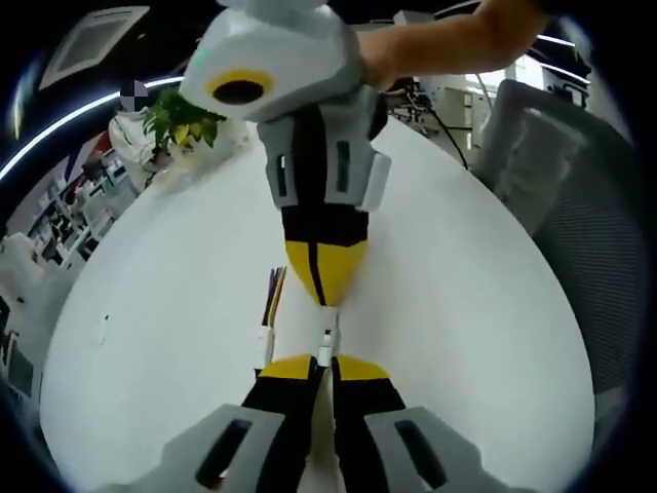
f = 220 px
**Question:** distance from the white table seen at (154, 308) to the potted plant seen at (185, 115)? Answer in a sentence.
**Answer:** My estimate is 20.8 inches.

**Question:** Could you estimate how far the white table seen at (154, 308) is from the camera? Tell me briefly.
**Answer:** Around 7.8 inches.

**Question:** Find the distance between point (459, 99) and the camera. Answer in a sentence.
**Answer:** The camera is 85.1 inches from point (459, 99).

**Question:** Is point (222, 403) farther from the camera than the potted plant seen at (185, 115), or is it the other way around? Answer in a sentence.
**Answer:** The potted plant seen at (185, 115) is further away.

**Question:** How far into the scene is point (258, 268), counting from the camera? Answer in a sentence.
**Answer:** It's 8.1 inches away.

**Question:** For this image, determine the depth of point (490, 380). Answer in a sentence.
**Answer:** The depth is 3.6 inches.

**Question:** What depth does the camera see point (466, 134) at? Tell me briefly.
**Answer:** Somewhere near 95.1 inches.

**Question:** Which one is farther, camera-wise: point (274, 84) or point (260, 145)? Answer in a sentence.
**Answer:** That's point (260, 145).

